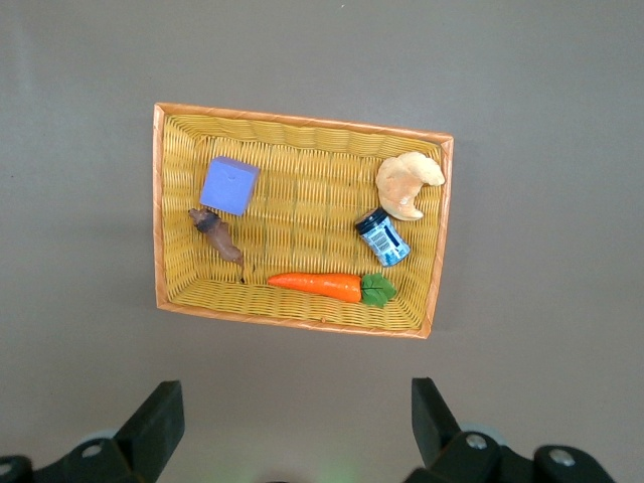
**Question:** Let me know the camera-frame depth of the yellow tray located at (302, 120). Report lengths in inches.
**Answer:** approximately 19.5in

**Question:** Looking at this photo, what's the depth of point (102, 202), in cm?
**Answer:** approximately 57.8cm

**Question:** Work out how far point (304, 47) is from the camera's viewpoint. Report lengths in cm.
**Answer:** approximately 53.5cm

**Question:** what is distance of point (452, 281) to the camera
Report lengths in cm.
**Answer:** approximately 58.6cm

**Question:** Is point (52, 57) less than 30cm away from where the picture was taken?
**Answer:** no

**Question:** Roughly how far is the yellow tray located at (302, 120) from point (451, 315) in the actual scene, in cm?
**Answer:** approximately 36.2cm

